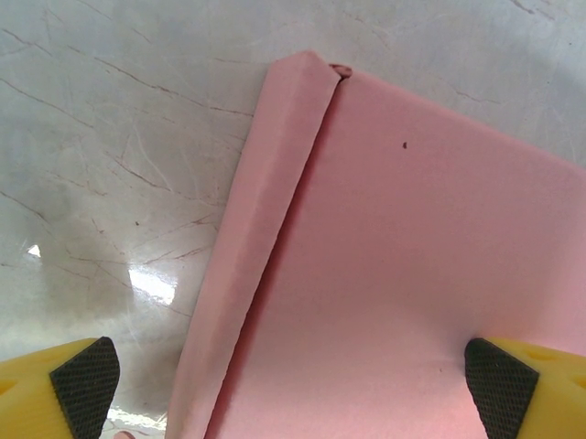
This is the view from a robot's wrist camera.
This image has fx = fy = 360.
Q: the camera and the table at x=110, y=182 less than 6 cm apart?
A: no
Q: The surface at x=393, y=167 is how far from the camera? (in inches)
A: That's 3.1 in.
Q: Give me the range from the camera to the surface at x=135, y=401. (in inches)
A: Roughly 4.7 in.
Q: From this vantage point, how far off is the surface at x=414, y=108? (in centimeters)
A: I'd say 7.7 cm.
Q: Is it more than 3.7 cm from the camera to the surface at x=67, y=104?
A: yes
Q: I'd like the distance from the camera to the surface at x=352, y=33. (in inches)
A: Estimated at 3.7 in.
